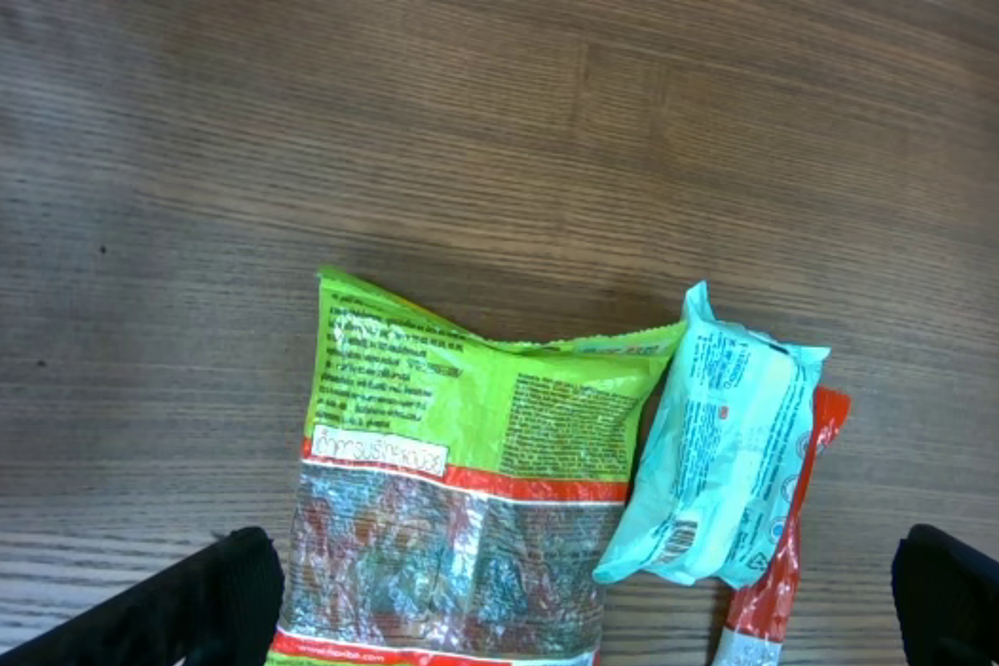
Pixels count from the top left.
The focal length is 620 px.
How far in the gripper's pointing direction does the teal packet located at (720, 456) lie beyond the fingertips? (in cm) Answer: around 13.3 cm
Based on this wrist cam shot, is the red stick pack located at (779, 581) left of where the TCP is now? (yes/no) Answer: no
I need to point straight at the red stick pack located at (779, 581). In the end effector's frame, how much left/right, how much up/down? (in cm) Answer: right by 8.7 cm, down by 15.1 cm
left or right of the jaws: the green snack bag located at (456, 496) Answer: left
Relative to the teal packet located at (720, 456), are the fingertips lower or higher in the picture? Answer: lower
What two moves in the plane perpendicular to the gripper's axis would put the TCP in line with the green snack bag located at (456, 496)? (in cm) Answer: left by 5.0 cm, down by 8.1 cm
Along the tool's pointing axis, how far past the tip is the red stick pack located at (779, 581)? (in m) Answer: around 0.135 m
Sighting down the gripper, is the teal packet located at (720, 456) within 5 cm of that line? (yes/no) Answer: no
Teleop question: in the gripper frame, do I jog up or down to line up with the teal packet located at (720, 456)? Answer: down
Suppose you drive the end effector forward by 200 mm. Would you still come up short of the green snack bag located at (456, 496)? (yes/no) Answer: no
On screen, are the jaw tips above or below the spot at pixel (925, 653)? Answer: above
